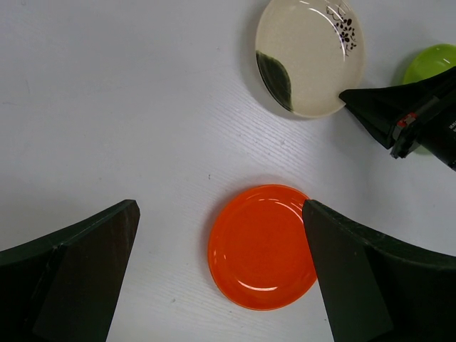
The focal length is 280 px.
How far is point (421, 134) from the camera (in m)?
0.291
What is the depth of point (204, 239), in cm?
31.9
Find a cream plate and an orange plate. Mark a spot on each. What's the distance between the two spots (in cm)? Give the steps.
Cream plate: pixel (309, 46), depth ≈ 33.9 cm
Orange plate: pixel (258, 253), depth ≈ 33.1 cm
Gap in the image plane ≈ 25.8 cm
Depth gap = 33.9 − 33.1 = 0.8 cm
Distance = √(gap in the image plane² + depth gap²) = √(25.8² + 0.8²) = 25.8 cm
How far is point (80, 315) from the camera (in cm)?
9.4
